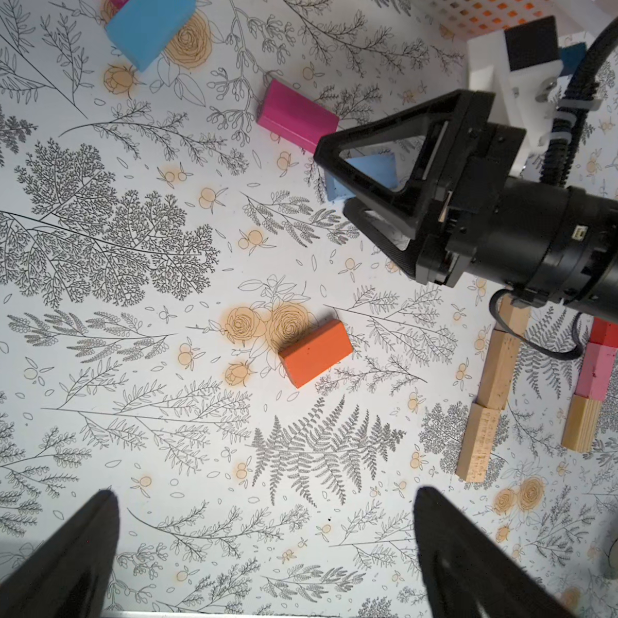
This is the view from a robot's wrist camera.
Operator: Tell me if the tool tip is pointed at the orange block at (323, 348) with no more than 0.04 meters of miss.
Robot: no
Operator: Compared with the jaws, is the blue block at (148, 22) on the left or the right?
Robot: left
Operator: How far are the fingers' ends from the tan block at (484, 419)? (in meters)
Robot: 0.351
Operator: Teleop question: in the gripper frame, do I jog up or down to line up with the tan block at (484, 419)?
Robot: down
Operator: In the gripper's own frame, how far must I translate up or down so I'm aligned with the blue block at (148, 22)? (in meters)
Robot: 0.142 up
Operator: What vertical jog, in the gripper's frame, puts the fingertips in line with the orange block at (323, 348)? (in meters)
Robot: 0.074 down
